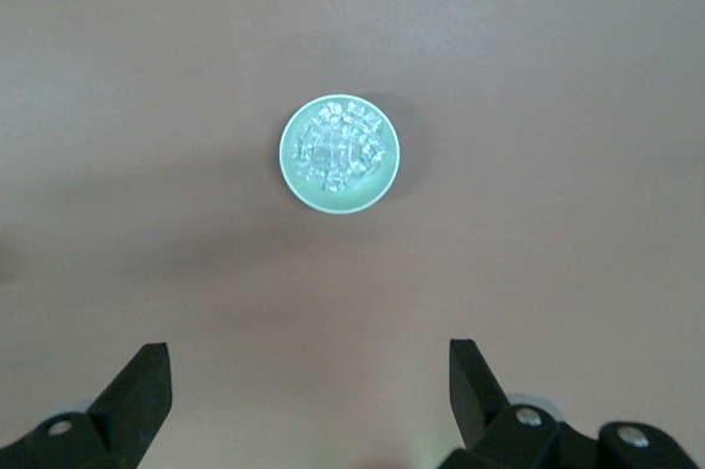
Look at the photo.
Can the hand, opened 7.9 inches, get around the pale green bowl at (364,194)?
yep
